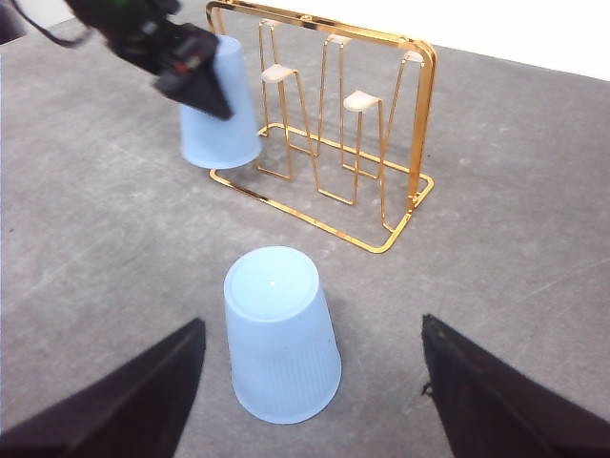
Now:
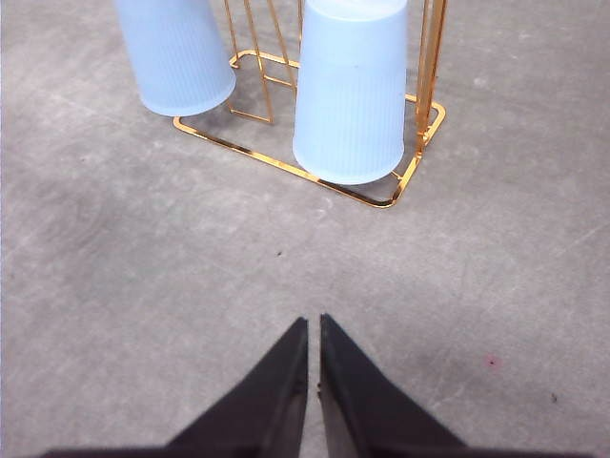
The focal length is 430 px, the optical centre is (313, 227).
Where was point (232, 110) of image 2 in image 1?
[259, 167]
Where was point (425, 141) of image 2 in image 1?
[415, 203]
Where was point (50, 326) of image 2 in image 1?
[92, 325]
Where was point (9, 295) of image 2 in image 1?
[60, 298]
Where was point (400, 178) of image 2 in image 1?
[393, 231]
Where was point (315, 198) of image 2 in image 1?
[321, 241]
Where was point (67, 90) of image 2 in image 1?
[123, 142]
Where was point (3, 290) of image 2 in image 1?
[55, 293]
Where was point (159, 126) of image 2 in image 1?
[198, 176]
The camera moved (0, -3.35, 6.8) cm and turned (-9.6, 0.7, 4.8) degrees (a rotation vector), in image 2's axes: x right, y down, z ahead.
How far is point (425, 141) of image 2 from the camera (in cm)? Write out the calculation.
Same point in image 1: (415, 203)
Lens distortion: small
Without the rotation = (415, 203) rotated by (9.6, -0.7, -4.8) degrees = (407, 121)
Disparity in y = 121 - 141 = -20 px
Pixels from centre = 121 - 227 = -106 px
Depth = (focal length * move down - pixels from centre * move ahead) / disparity = (430 * (-3.35) - (-106) * 6.8) / (-20) = (-1440.5 - (-720.8)) / (-20) = -719.7 / (-20) = 36.0 cm
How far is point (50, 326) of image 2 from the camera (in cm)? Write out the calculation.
Same point in image 1: (92, 325)
Lens distortion: small
Without the rotation = (92, 325) rotated by (9.6, -0.7, -4.8) degrees = (97, 270)
Disparity in y = 270 - 326 = -56 px
Pixels from centre = 270 - 227 = 43 px
Depth = (focal length * move down - pixels from centre * move ahead) / disparity = (430 * (-3.35) - 43 * 6.8) / (-56) = (-1440.5 - 292.4) / (-56) = -1732.9 / (-56) = 30.9 cm
